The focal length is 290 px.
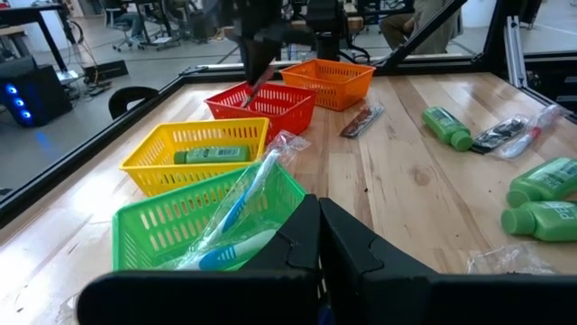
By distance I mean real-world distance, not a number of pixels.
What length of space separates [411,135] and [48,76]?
3.81m

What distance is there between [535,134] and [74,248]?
674 mm

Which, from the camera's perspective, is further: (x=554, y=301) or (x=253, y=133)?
(x=253, y=133)

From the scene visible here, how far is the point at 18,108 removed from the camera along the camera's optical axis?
9.283ft

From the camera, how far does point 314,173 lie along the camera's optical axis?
1.431 ft

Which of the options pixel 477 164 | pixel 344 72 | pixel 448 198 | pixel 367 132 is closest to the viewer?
pixel 448 198

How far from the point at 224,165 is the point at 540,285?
0.33m

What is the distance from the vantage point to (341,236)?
0.07 meters

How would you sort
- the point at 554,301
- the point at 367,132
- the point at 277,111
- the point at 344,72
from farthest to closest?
1. the point at 344,72
2. the point at 277,111
3. the point at 367,132
4. the point at 554,301

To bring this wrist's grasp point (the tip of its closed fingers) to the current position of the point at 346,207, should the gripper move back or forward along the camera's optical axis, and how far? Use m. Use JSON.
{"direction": "forward", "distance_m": 0.253}

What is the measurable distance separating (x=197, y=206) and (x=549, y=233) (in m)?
0.36

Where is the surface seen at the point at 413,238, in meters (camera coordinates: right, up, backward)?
(0.129, -0.077, -0.305)

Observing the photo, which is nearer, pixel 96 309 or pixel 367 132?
pixel 96 309

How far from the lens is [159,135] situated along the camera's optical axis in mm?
463

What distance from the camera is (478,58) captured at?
78.3cm

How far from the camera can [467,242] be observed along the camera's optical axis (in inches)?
11.55

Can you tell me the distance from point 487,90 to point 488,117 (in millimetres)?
161

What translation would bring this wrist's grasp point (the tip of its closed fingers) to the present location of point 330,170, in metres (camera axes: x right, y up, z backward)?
(0.050, 0.012, -0.330)

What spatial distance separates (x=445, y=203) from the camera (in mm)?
351

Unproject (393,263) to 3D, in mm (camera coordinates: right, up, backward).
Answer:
(21, -20, -60)

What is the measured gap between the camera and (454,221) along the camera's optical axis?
1.047 feet

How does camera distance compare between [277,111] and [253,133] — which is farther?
[277,111]

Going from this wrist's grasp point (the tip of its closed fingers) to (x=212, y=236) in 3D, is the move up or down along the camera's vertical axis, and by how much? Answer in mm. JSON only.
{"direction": "down", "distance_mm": 50}

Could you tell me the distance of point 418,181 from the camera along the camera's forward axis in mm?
399

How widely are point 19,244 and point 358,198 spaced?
1.400 feet

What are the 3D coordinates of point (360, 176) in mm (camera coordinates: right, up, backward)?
(100, -16, -419)

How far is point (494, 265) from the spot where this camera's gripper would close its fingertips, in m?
0.25
